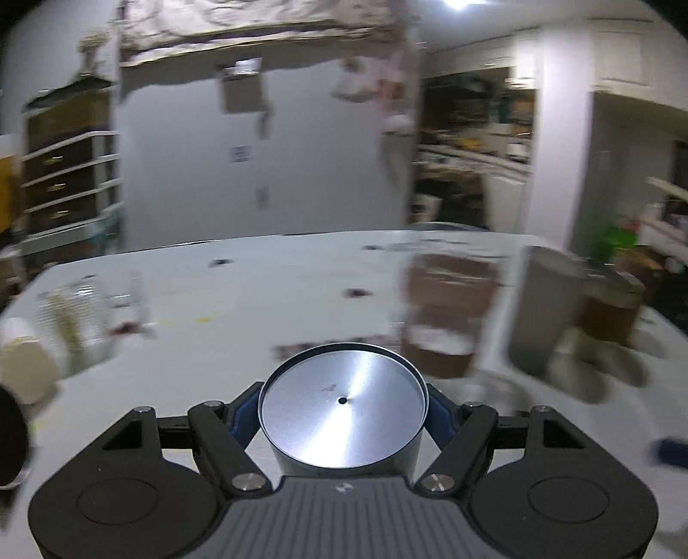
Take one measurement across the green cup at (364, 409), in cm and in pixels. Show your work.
Real span: about 6.7 cm
Endpoints: (257, 409), (428, 409)
Apparent span = 428 - 257 = 171 px
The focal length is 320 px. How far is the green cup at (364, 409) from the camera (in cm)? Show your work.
Depth = focal length * real span / apparent span = 320 * 6.7 / 171 = 12.5 cm
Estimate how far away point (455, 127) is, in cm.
292.4
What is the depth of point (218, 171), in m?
0.999
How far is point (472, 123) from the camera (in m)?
2.656
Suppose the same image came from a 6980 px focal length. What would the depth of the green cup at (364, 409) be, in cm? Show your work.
Depth = focal length * real span / apparent span = 6980 * 6.7 / 171 = 273.5 cm
